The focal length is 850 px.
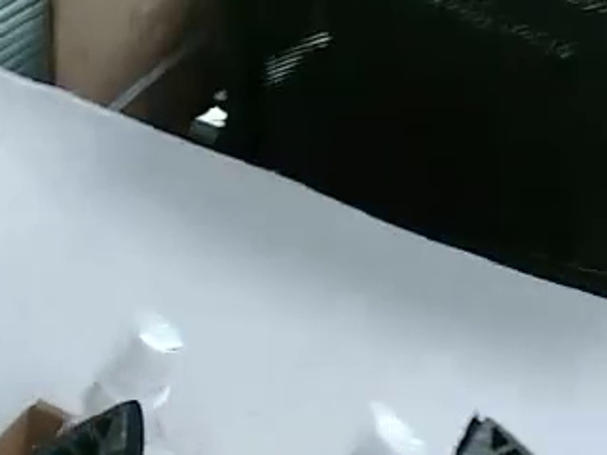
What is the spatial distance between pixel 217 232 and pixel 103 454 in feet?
1.250

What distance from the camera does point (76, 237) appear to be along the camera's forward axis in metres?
0.469

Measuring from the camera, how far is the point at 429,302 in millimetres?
479

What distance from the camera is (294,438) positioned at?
39.3cm

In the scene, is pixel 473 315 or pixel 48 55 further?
pixel 48 55

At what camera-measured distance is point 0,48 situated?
1212 millimetres

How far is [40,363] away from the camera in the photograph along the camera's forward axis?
1.302 ft

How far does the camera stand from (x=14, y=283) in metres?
0.434

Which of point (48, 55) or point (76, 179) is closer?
point (76, 179)

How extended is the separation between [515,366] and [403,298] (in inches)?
2.68

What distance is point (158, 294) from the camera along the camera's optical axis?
1.466 ft

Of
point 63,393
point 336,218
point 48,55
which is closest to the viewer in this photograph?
point 63,393

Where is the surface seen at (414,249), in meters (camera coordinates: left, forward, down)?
(-0.064, 0.511, 0.013)

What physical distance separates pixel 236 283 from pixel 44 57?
0.954 meters

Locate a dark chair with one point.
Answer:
[486, 88]

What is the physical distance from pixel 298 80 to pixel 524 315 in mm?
240

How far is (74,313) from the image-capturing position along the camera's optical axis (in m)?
0.426

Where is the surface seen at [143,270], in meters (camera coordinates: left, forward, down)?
(0.087, 0.460, 0.023)
